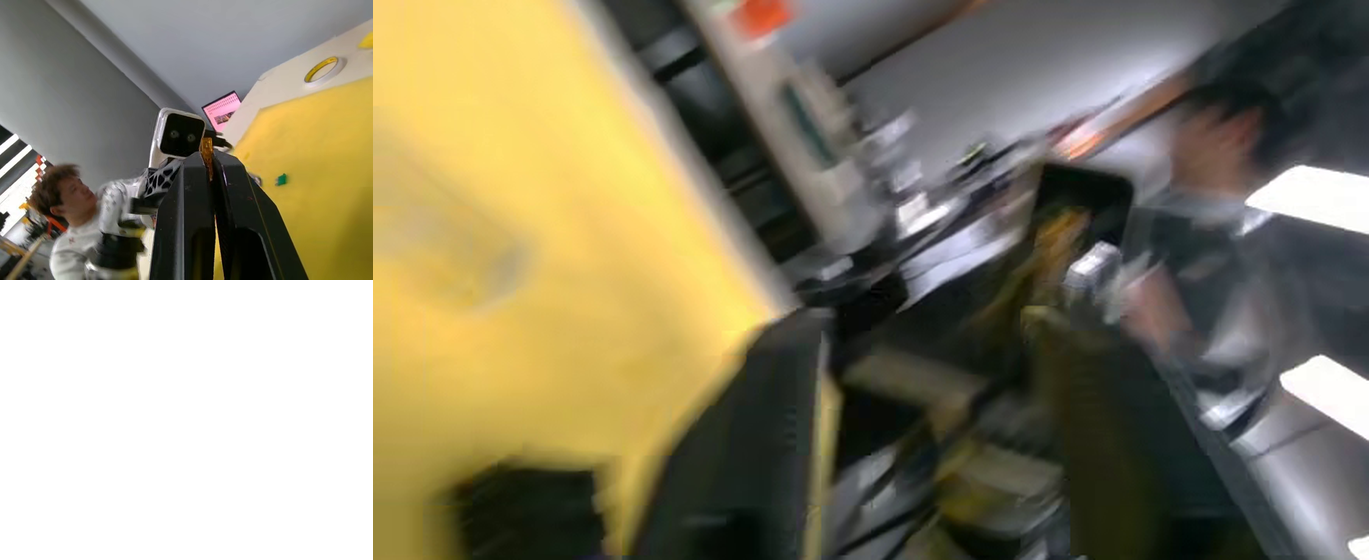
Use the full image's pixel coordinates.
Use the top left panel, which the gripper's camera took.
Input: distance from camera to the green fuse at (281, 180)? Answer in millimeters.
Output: 356 mm
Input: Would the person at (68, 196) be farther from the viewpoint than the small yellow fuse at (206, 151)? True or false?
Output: True
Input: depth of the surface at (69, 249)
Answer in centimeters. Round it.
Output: 84 cm
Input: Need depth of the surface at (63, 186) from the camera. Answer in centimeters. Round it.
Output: 87 cm
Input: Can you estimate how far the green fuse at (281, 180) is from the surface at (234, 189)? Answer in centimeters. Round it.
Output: 32 cm
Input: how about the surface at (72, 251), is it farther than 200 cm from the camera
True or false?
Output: False
